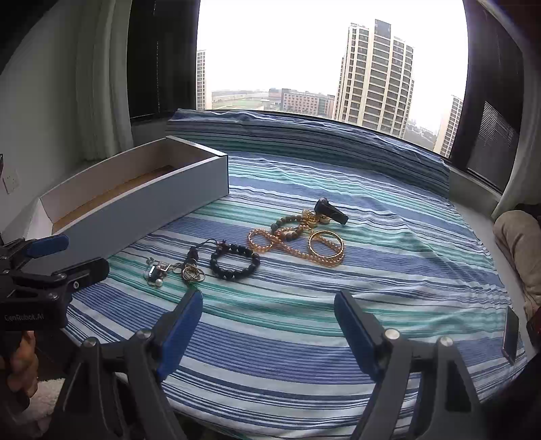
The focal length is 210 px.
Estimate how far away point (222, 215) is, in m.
0.424
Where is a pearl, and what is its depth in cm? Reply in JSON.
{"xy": [158, 282], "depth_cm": 27.9}
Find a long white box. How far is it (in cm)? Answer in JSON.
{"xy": [135, 206], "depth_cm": 31.3}
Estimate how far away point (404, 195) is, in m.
0.563
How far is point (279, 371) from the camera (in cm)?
20.4
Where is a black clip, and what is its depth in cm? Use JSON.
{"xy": [331, 209], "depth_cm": 41.0}
